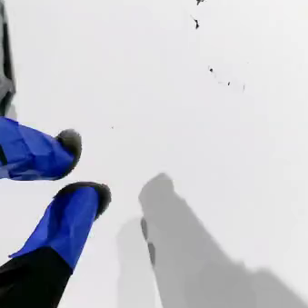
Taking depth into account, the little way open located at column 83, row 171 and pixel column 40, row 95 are 9 centimetres apart.
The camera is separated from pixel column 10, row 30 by 35 centimetres.
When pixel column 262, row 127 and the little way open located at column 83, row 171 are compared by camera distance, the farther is the little way open located at column 83, row 171.
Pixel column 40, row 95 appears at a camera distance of 27 centimetres.
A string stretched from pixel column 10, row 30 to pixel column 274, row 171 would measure 31 centimetres.
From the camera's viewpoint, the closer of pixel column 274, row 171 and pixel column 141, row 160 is pixel column 274, row 171.
